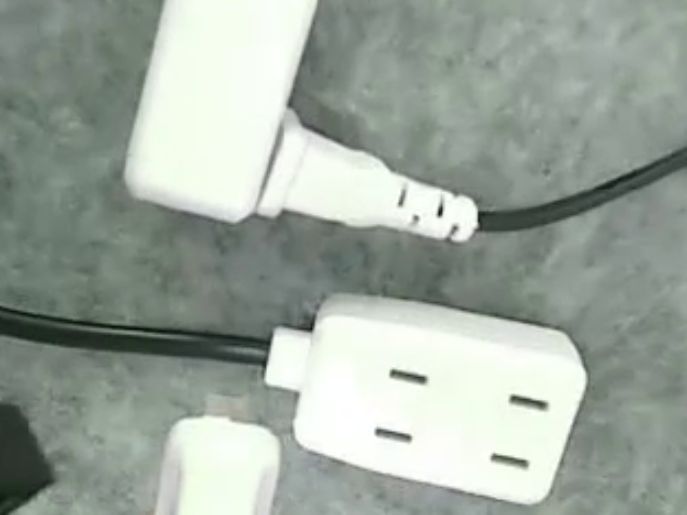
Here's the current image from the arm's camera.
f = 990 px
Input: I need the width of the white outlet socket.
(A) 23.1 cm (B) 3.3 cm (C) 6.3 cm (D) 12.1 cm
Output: B
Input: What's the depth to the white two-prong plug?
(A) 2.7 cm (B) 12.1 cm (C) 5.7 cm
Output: B
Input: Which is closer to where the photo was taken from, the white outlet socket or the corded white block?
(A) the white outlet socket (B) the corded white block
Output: B
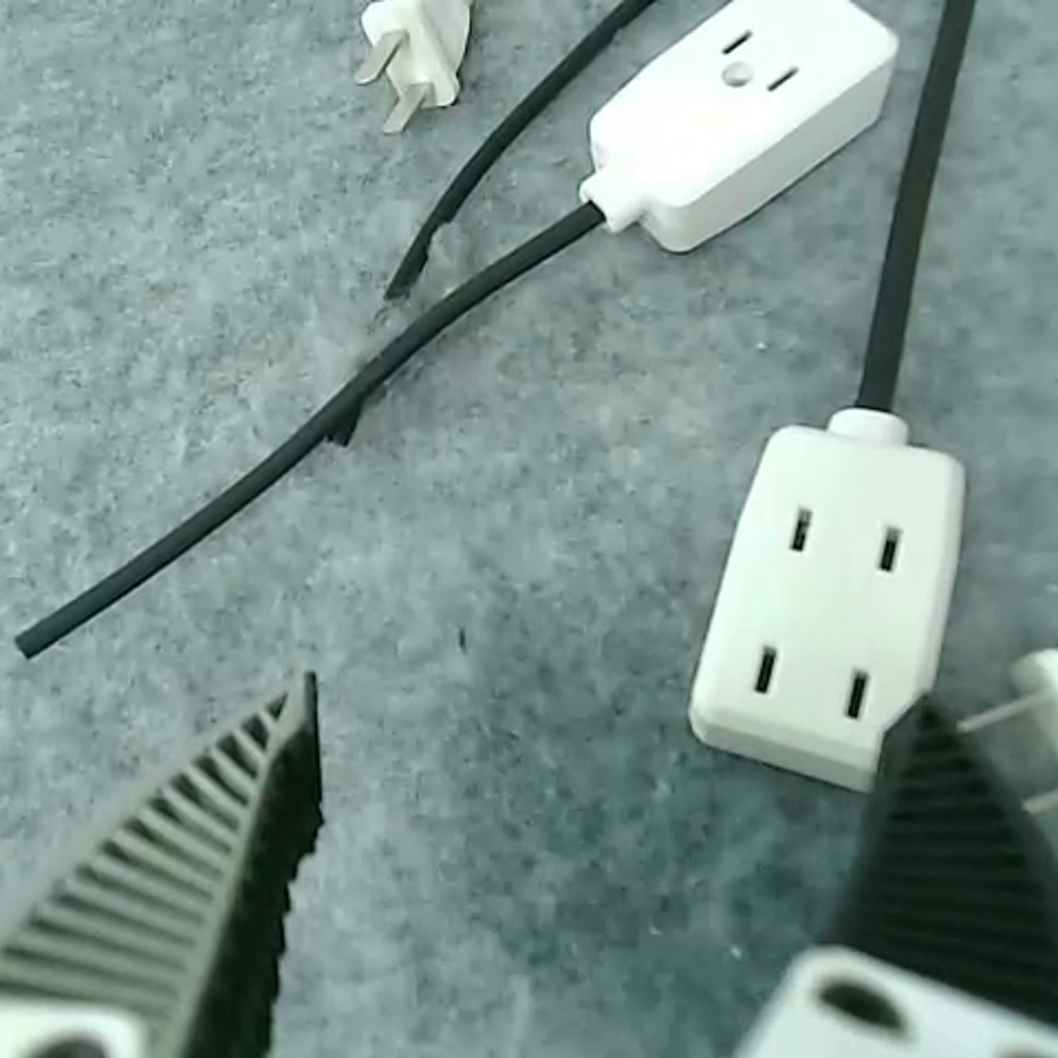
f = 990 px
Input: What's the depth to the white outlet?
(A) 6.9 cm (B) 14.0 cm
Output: B
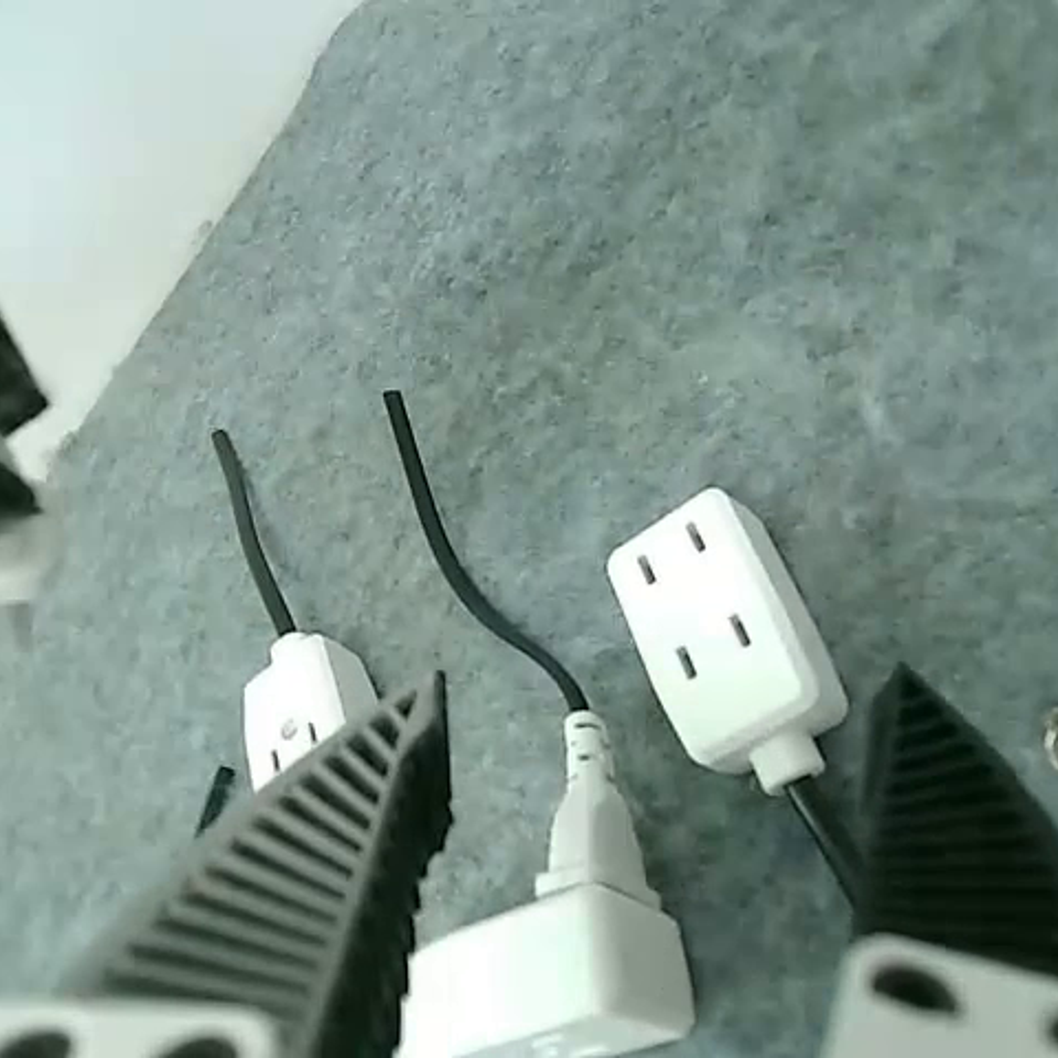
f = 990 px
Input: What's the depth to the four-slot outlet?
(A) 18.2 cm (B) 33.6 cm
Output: A
